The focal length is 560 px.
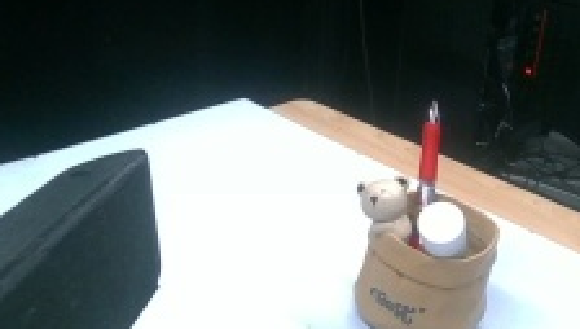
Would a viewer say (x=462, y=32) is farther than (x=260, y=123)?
Yes

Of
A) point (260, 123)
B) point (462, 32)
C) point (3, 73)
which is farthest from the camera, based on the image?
point (462, 32)

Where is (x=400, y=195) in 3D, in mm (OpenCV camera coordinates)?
(64, 18, 322)

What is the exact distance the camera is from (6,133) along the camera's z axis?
123.5 cm

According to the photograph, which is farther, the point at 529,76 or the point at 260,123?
the point at 529,76

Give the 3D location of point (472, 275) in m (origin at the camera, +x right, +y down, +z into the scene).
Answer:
(0.104, 0.063, 0.313)

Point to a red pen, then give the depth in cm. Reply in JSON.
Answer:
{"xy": [431, 156], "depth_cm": 35.7}

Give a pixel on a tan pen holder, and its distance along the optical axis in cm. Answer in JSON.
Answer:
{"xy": [425, 294], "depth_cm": 31.9}

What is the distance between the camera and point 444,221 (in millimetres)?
297

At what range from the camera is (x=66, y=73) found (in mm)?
1266

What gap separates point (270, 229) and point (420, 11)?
1.201 metres

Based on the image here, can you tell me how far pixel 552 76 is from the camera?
2033 millimetres

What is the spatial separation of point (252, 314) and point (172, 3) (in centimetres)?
111.3

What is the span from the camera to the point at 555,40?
1.979 metres

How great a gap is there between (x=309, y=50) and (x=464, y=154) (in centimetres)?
58.1

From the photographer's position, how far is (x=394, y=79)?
62.32 inches

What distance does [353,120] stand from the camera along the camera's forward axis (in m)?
0.717

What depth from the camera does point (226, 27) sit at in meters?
1.467

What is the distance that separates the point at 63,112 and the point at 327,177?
918 mm
